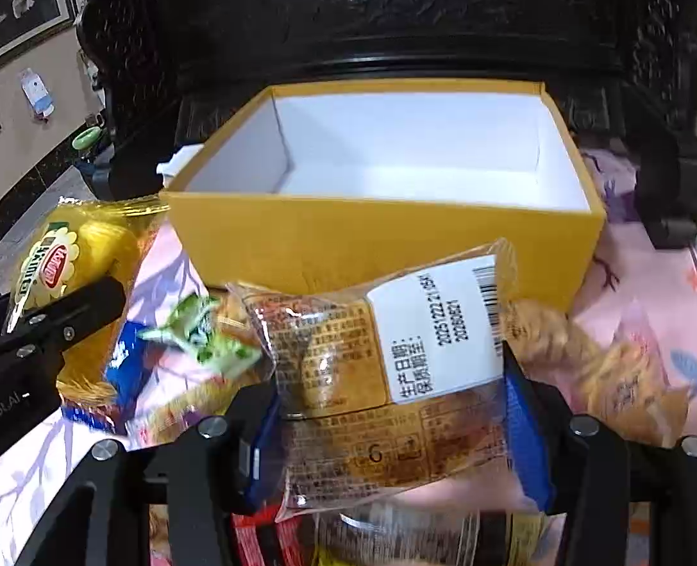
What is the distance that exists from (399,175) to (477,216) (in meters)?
0.25

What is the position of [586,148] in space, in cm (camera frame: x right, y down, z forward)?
(30.8, -17.4, 42.6)

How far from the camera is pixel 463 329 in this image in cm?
9.7

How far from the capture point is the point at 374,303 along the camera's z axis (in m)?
0.10

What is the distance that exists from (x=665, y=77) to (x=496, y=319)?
1.239ft

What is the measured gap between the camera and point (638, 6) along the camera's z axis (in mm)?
265

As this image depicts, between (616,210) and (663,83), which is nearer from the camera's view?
(663,83)

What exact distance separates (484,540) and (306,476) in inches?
5.50

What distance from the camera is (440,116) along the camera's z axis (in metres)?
0.40

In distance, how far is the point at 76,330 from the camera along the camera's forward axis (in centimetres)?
12.3

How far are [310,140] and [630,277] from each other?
1.305 feet

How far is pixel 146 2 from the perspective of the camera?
15.36 inches

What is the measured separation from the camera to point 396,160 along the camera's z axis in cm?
46.0

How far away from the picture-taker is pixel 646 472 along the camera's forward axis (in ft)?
0.18

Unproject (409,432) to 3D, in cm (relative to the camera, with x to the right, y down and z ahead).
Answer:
(1.5, 3.8, 9.5)

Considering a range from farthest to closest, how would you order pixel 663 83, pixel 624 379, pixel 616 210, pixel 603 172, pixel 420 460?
pixel 603 172
pixel 616 210
pixel 663 83
pixel 624 379
pixel 420 460

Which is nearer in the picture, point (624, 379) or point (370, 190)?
point (624, 379)
